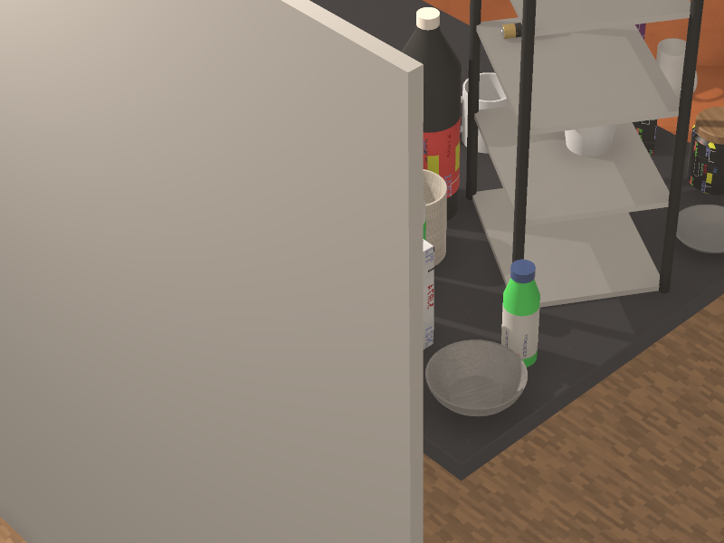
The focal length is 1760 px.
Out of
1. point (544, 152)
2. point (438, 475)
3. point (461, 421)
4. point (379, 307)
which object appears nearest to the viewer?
point (379, 307)

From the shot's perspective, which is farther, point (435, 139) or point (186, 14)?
point (435, 139)

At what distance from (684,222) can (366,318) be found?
0.675m

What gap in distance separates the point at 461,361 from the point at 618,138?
382 millimetres

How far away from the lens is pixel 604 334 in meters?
2.246

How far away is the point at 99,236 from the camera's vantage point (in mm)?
2325

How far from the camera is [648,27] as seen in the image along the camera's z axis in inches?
143.28

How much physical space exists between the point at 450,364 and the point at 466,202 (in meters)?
0.354

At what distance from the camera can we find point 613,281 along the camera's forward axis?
231.3 cm

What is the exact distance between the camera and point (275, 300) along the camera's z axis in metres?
2.037

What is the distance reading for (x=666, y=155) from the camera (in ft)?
8.333

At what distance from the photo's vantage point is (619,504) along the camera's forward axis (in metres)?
3.185

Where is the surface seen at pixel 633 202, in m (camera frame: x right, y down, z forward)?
(0.341, -0.087, 2.217)

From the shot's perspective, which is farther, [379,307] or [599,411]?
[599,411]

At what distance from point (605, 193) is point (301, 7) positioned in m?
0.639

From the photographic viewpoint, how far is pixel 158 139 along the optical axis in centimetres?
207.5

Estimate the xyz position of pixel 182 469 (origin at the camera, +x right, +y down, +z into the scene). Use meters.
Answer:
(-0.251, 0.277, 2.468)
